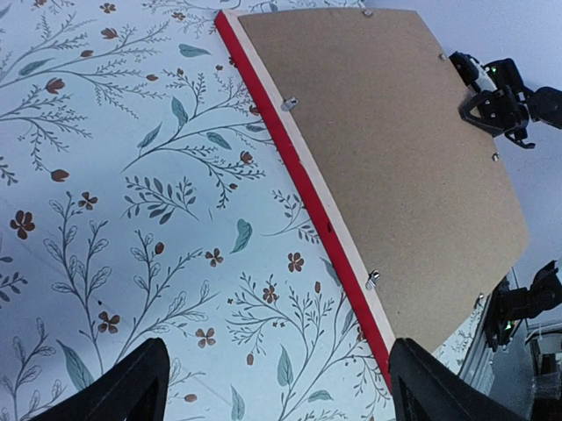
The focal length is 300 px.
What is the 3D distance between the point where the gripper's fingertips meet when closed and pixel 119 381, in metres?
0.05

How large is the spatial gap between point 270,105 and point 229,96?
1.48 inches

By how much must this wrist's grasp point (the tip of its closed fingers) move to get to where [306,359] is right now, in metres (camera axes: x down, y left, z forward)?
(0.066, -0.022, 0.117)

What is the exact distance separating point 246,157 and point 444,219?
219 millimetres

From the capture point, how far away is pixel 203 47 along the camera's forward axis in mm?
256

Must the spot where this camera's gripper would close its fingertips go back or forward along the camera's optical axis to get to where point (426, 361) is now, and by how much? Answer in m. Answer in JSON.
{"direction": "back", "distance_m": 0.022}

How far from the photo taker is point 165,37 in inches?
9.24

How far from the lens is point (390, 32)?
33.4 centimetres

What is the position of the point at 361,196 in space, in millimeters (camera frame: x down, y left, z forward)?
(-9, -75, 263)

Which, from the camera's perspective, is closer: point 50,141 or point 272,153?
point 50,141

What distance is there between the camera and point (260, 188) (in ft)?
0.79

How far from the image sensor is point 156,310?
0.17m

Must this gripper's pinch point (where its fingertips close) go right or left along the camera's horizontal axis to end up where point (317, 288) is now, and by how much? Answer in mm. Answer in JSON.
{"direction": "right", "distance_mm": 32}

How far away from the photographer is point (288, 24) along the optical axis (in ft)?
0.93

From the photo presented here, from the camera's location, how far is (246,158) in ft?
0.79

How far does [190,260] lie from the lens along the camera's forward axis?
7.41 inches

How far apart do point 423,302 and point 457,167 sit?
0.543ft

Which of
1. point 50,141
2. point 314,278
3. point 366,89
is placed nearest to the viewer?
point 50,141

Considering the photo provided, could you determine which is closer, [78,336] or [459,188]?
[78,336]

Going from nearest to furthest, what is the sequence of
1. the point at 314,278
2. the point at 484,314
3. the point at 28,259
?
the point at 28,259 → the point at 314,278 → the point at 484,314

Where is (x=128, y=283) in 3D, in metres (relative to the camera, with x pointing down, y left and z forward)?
(0.047, 0.090, 0.161)

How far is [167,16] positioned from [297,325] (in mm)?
310

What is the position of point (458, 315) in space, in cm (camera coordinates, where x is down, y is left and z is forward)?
(12.1, -20.0, 27.5)

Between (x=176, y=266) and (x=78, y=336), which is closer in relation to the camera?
(x=78, y=336)

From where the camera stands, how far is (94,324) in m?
0.14

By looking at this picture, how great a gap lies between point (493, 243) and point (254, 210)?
30.8cm

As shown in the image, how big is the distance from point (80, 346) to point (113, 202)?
3.60 inches
